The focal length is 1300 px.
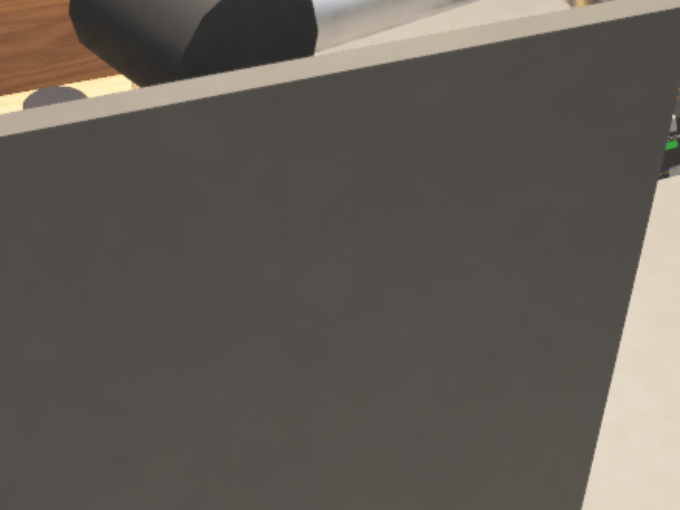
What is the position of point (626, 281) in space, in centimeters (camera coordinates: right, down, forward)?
(20.4, 1.9, 92.3)

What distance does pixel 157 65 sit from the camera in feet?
2.520

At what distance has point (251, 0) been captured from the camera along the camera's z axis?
2.500 feet

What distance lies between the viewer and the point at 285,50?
2.637ft

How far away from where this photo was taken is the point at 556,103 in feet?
2.585

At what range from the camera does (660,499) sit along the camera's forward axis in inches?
85.84

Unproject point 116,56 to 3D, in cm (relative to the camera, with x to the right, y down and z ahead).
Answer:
(-13.8, -12.3, 80.4)

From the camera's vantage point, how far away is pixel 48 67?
74.02 inches

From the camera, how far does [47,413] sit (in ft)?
2.558

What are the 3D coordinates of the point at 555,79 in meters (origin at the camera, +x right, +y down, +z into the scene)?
(0.129, -0.105, 0.775)

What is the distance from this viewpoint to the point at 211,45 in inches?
29.87

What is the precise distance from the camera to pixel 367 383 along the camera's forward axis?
880mm
